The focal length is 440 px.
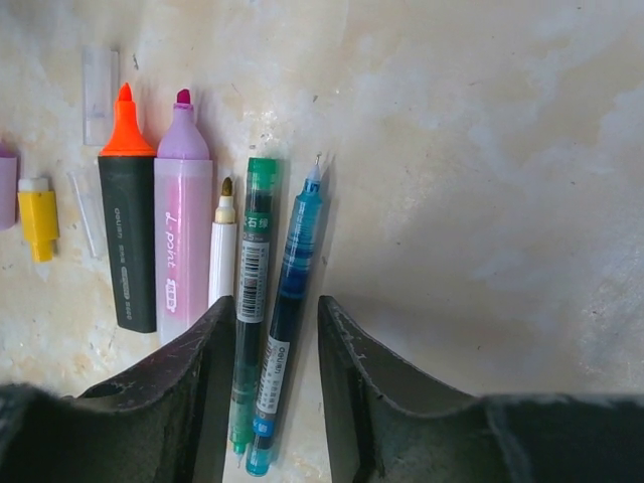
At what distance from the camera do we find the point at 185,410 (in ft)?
0.217

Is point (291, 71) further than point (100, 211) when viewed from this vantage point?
No

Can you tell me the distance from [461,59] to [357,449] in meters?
0.105

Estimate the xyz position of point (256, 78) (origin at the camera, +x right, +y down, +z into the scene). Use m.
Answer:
(-0.023, -0.057, 0.151)

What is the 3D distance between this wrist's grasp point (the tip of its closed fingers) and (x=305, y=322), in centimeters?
1.5

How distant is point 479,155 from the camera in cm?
12.6

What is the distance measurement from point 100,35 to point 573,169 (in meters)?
0.185

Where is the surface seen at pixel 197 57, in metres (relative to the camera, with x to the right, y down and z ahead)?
(-0.047, -0.069, 0.160)

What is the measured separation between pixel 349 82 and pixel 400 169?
0.032 metres

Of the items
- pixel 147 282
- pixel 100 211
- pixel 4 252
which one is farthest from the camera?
pixel 4 252

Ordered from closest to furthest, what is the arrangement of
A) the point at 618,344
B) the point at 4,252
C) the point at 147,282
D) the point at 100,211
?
the point at 618,344 < the point at 147,282 < the point at 100,211 < the point at 4,252

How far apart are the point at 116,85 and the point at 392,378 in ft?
0.549

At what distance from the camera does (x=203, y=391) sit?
0.081 m

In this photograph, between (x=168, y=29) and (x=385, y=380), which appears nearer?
(x=385, y=380)

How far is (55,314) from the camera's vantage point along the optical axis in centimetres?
21.8

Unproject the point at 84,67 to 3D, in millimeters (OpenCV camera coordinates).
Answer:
(-106, -77, 185)

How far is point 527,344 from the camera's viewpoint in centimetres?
12.8

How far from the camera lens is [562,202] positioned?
0.119 meters

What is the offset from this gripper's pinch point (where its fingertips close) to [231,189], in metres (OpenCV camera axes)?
(-0.018, -0.040, 0.009)

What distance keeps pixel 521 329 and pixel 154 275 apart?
0.134 metres

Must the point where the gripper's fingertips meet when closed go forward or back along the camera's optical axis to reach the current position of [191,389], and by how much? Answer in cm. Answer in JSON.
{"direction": "back", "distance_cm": 7.4}

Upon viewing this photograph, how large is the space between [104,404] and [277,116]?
4.45 inches

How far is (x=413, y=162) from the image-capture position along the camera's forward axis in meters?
0.134

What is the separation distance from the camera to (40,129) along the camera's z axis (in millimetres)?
203

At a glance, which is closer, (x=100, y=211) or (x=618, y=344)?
(x=618, y=344)

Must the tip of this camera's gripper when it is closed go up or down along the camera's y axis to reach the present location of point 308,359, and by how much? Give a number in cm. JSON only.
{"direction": "down", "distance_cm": 2.2}

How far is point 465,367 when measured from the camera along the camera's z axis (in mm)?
136
